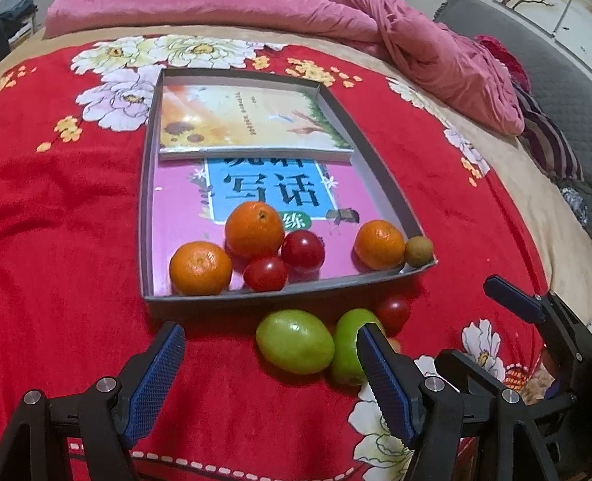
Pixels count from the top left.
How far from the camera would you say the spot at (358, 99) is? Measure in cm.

40.5 cm

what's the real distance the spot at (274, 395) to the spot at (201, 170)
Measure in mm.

193 mm

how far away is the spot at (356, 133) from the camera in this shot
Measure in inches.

12.4 in

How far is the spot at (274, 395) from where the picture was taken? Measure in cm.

16.2 cm

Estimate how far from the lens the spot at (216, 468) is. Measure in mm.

122 mm

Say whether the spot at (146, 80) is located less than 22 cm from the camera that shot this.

no

